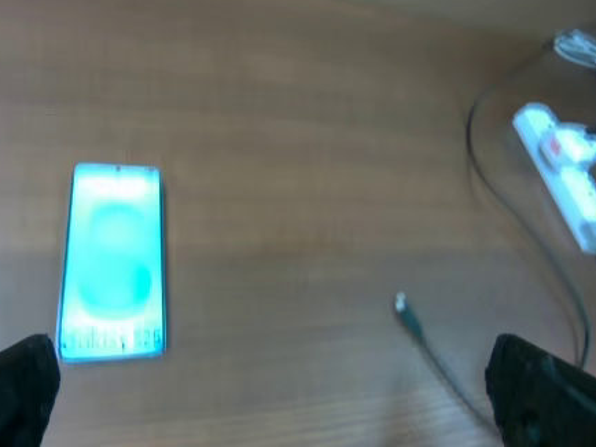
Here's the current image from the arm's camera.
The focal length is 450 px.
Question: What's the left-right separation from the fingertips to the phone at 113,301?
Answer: Around 4.6 inches to the left.

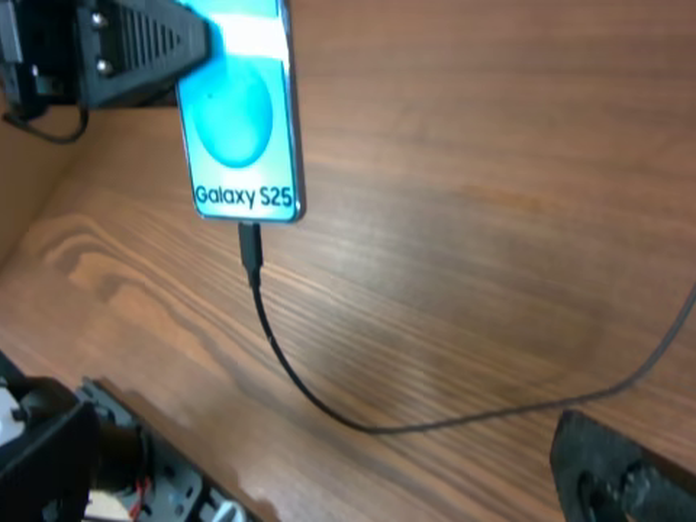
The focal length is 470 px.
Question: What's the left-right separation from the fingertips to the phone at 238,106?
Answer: Around 1.6 inches to the left.

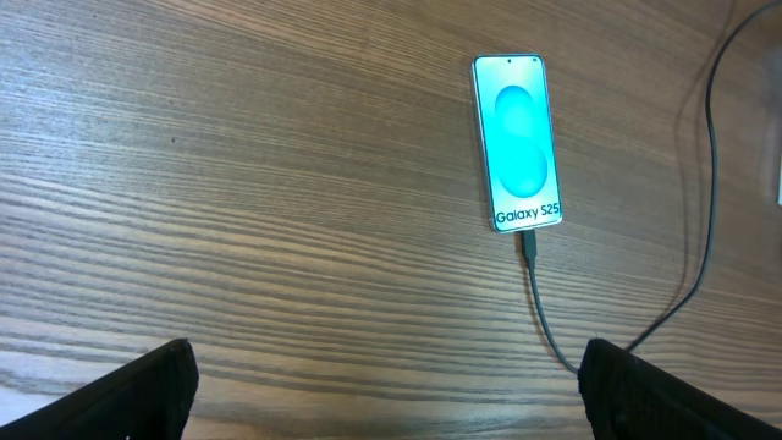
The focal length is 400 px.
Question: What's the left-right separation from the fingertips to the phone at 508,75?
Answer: Around 3.8 inches to the right.

